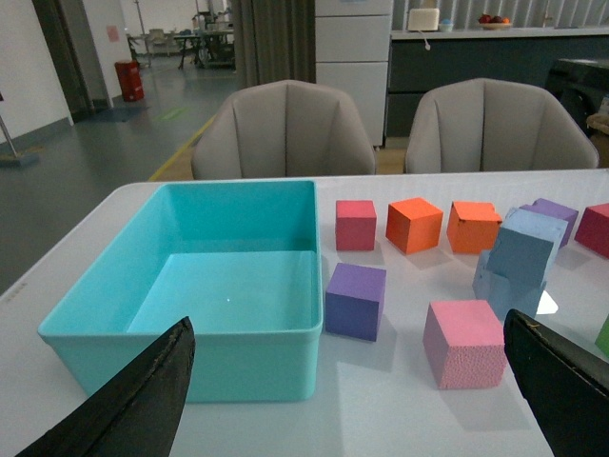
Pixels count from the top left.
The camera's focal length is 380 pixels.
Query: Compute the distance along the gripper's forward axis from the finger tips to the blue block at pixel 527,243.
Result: 0.259 m
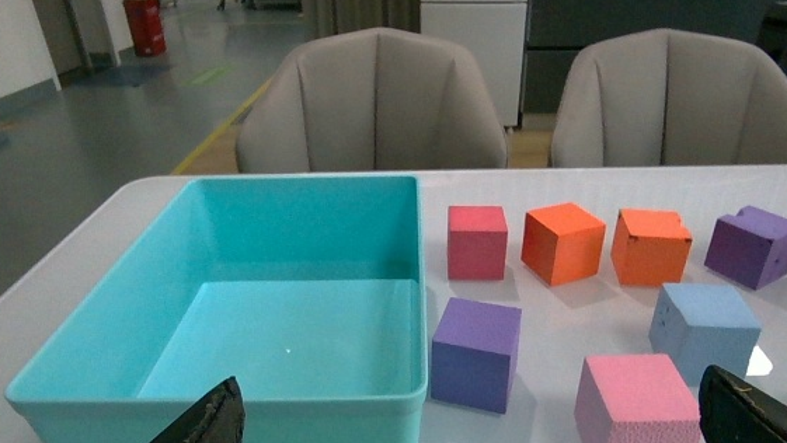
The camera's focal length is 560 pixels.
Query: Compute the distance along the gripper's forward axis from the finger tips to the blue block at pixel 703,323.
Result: 0.259 m
